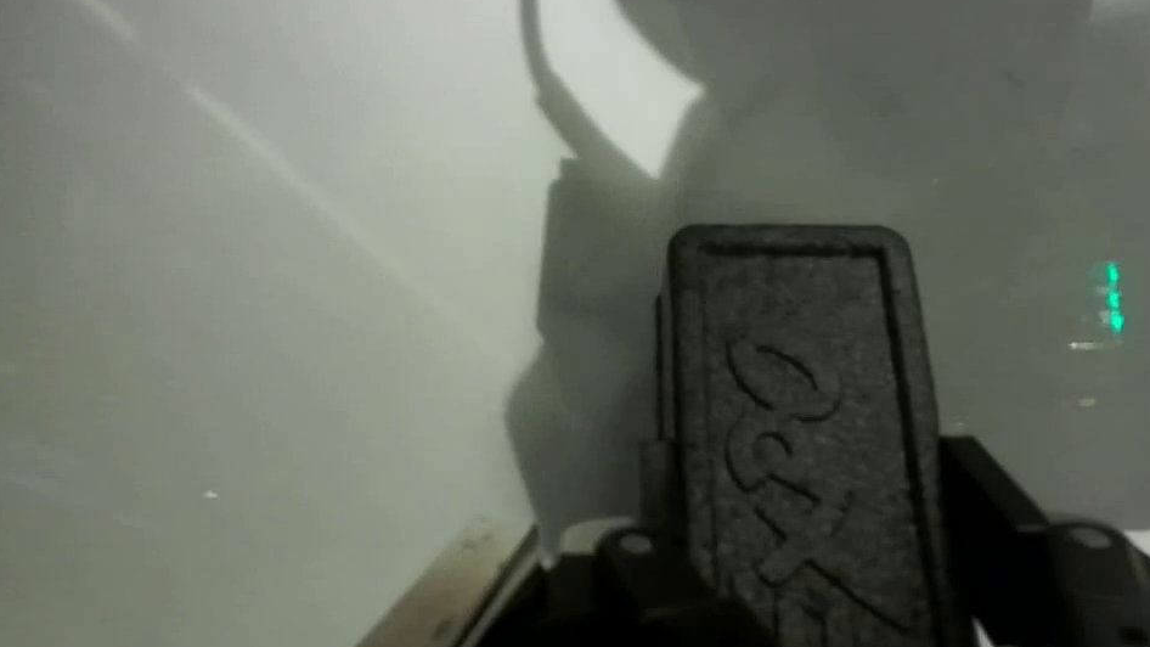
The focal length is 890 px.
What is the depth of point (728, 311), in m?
0.165
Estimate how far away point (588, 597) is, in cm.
11.9
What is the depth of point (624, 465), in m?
0.204
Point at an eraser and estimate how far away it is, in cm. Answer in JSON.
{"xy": [802, 331], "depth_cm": 16.4}
